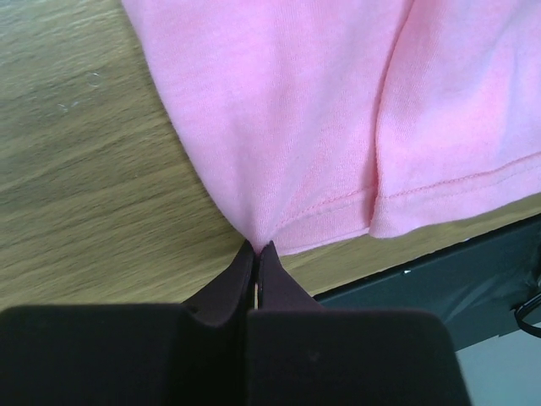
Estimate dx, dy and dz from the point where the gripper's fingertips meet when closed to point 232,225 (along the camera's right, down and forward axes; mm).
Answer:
(-10, -11, -15)

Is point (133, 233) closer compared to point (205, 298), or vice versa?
point (205, 298)

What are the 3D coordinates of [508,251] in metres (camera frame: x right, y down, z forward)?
(0.150, 0.028, 0.208)

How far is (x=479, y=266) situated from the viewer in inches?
8.24

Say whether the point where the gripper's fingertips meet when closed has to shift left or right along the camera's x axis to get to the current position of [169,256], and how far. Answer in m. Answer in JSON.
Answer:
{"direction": "left", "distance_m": 0.039}

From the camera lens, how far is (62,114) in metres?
0.102

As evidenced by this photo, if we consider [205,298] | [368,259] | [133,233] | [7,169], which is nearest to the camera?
[205,298]

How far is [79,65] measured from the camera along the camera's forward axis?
96 mm

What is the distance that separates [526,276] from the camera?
228mm

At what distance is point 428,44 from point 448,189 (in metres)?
0.062

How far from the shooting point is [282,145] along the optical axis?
0.119 m

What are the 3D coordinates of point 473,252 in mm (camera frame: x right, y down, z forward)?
(122, 28, 200)

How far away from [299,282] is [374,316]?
5.75 inches

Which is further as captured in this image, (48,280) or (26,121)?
(48,280)

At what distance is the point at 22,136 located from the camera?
0.103 metres

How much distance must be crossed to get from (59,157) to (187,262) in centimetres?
6.6

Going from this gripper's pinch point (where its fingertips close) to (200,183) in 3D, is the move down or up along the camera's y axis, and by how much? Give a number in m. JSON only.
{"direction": "up", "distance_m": 0.028}

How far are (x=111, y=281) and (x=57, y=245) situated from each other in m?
0.027

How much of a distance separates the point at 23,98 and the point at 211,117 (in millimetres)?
55

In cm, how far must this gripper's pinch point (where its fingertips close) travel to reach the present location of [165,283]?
4.7

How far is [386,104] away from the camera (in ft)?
0.395

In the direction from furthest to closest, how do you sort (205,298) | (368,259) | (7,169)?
(368,259), (7,169), (205,298)

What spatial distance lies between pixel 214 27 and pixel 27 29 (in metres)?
0.050

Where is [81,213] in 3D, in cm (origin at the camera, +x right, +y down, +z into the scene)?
(-7.1, 0.2, 12.2)

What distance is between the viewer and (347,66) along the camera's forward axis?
0.369 feet

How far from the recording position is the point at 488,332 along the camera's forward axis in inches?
10.38

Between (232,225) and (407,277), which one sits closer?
(232,225)
